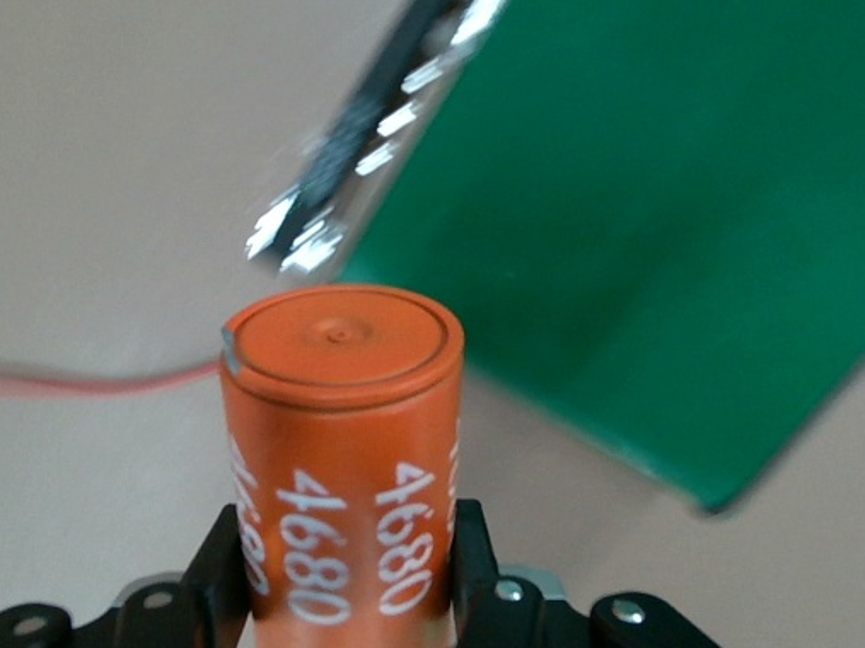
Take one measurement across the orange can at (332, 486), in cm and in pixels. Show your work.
True span ~ 4.0 cm
Endpoints: (236, 486), (454, 486)
Span in the image = 454 - 236 = 218 px
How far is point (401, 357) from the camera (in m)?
0.112
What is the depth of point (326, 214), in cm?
20.7
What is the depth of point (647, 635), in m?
0.101
